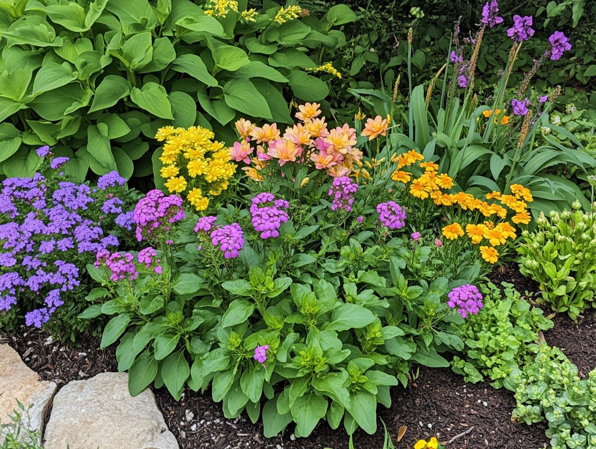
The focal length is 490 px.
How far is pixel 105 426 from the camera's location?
2.13 metres

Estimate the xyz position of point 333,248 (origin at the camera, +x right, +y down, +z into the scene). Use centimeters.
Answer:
(17, 12, 239)

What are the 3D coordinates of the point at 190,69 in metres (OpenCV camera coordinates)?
(-0.66, -0.95, 3.04)

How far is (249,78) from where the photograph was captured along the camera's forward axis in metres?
3.33

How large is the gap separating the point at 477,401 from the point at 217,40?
8.94 ft

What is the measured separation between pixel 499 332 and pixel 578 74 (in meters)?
3.04

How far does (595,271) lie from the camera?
2734 millimetres

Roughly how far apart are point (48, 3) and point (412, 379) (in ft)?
10.3

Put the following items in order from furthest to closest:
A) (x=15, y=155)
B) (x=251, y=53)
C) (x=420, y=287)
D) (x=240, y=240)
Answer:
(x=251, y=53) > (x=15, y=155) > (x=420, y=287) > (x=240, y=240)

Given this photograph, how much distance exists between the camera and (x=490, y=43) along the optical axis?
461 centimetres

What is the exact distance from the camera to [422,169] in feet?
10.3

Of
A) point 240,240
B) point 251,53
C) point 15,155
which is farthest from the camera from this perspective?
point 251,53

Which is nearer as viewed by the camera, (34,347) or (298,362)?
(298,362)

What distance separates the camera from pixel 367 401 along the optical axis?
1.99m

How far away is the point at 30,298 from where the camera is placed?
257 cm

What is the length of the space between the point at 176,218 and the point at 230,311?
1.59ft

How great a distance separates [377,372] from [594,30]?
404cm

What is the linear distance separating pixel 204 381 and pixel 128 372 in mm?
429

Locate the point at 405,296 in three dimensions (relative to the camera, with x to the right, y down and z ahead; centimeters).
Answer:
(49, 33, 225)

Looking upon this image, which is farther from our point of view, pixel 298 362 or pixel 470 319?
pixel 470 319

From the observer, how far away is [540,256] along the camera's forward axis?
269 cm

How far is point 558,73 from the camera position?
4.42 m

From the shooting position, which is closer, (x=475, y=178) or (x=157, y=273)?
(x=157, y=273)
